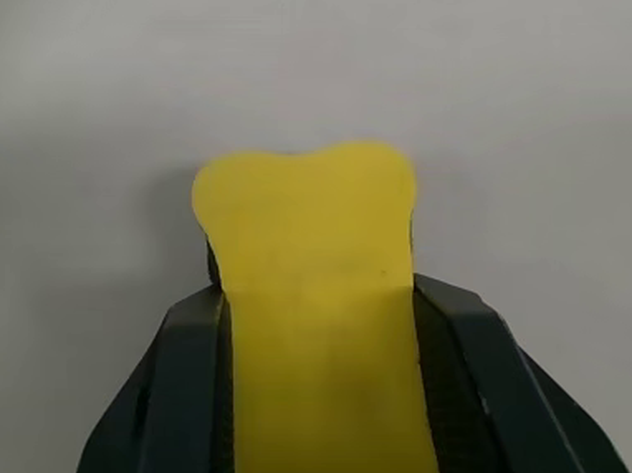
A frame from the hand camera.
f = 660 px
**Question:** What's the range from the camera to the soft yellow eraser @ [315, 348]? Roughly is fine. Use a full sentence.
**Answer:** From the lens, the soft yellow eraser @ [315, 348] is about 9 centimeters away.

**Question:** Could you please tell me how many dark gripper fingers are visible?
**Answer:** There are two dark gripper fingers visible.

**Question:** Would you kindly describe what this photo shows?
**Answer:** A yellow object sits between two dark gripper fingers at the bottom of the view. Behind it is a plain, pale grey surface with soft shadows and nothing else on it.

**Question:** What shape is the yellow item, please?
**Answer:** Long, with a wider, rounded two-lobed end

